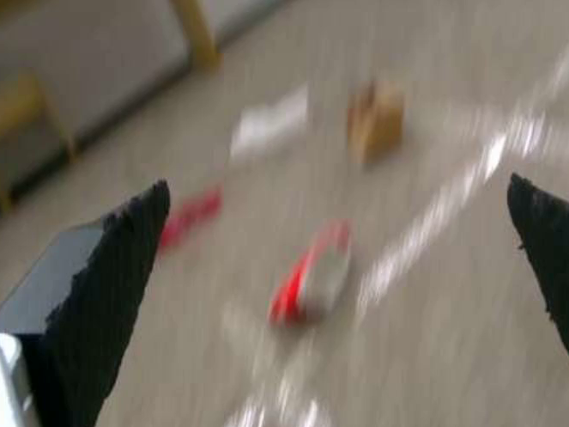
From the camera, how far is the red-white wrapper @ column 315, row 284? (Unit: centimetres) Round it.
I'd say 65 centimetres.
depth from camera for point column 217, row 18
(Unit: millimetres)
Roughly 2423 millimetres.
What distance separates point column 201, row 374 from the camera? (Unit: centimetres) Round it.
Roughly 68 centimetres from the viewpoint.
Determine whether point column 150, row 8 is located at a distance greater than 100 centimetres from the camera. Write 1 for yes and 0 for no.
1
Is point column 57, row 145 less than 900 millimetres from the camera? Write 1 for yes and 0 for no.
0
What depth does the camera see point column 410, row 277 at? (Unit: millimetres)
It's about 600 millimetres away.
